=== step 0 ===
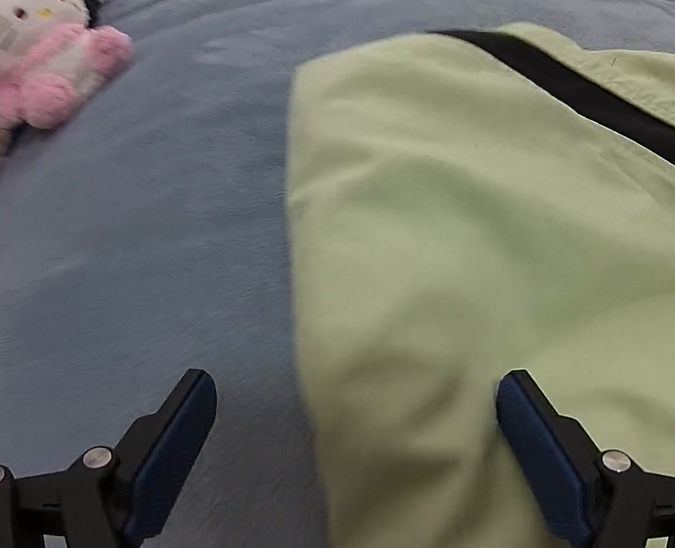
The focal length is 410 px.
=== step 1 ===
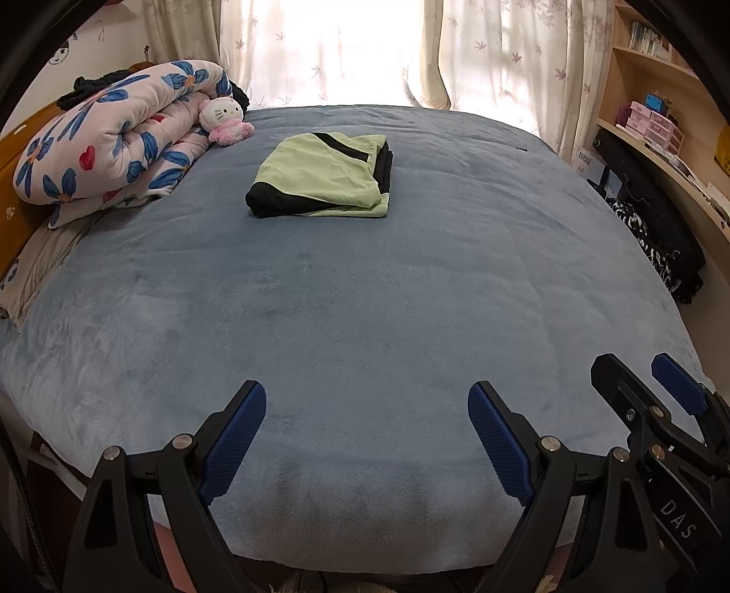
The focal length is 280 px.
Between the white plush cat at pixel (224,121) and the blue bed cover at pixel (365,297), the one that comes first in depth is the blue bed cover.
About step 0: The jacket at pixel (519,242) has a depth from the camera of 114mm.
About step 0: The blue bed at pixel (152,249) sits 203mm from the camera.
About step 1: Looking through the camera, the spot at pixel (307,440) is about 243mm away.
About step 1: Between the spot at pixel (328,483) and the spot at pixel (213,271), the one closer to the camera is the spot at pixel (328,483).
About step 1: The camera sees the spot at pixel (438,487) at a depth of 214mm.
